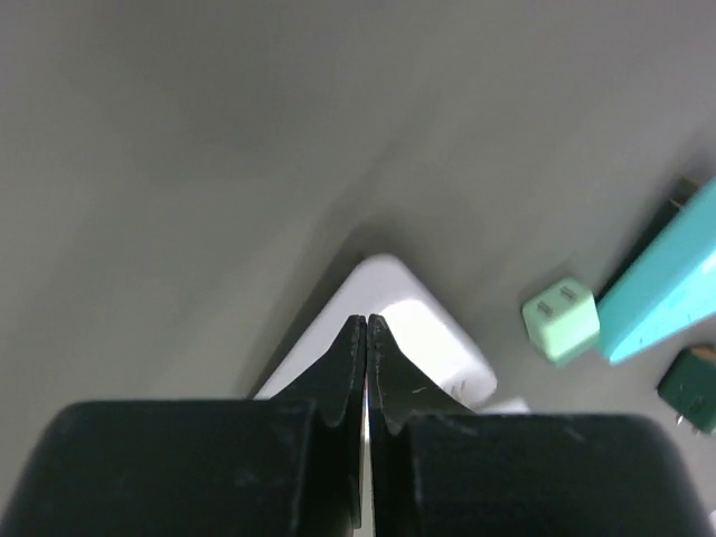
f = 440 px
Prompt: Of the point at <154, 191> and the white strip located at <431, 341>, is the latter farther from the camera? Reply YES or NO.
Response: YES.

Prompt: Roughly how far is the point at <168, 74> from the white strip located at <431, 341> in the actual scene?
Response: 170mm.

Prompt: Let me know the depth of the point at <168, 74>.
Response: 159mm.

Prompt: Identify whichever of the point at <580, 395> and the point at <45, 359> lies farther from the camera.
Response: The point at <580, 395>.

Prompt: Looking at this photo, what's the depth of the point at <633, 125>?
Response: 245mm.

Prompt: Please determine how far apart the point at <45, 359> and the point at <633, 125> are.
Response: 328mm.

